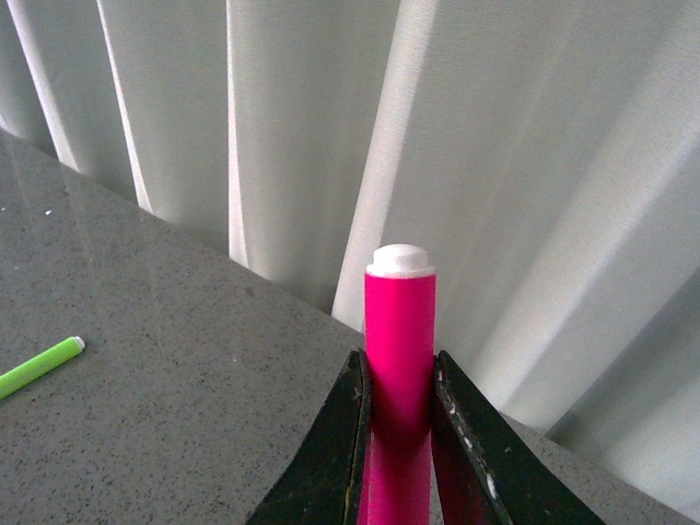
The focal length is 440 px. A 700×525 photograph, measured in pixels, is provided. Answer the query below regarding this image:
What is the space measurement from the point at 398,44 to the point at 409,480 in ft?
0.792

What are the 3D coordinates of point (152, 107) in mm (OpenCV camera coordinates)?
(-197, -159, 429)

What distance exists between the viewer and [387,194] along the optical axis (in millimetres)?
317

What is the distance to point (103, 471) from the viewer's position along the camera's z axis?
0.305m

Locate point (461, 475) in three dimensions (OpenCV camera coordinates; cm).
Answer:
(1.7, 3.3, 6.8)

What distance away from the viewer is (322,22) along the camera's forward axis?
1.044 ft

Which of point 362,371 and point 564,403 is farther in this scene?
point 564,403

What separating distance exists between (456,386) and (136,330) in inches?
15.25

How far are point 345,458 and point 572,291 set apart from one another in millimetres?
275

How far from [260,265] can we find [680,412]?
1.299ft

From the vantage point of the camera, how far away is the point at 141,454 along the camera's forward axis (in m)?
0.318

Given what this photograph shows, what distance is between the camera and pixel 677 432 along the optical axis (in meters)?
0.335

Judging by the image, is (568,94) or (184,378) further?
(184,378)

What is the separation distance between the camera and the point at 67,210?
20.24 inches

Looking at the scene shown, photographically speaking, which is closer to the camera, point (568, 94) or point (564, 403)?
point (568, 94)

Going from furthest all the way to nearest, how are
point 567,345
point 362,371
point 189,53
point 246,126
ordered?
1. point 189,53
2. point 246,126
3. point 567,345
4. point 362,371

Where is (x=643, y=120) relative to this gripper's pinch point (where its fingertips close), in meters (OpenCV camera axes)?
(0.152, -0.103, 0.135)

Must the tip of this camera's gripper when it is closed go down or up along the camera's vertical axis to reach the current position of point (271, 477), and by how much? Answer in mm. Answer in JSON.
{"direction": "down", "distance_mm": 132}

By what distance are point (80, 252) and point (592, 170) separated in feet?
1.595

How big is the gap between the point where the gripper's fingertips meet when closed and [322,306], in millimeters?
393

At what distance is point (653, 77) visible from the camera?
0.229 meters

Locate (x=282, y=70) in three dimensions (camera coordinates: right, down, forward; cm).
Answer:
(-5.2, -15.2, 33.4)

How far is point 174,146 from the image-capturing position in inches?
17.96

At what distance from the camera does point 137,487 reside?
30.1cm

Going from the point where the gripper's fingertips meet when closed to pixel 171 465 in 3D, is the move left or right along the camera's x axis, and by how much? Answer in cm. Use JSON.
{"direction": "left", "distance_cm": 13.9}

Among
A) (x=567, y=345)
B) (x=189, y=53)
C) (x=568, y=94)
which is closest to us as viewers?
(x=568, y=94)

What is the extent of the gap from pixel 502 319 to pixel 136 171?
421mm
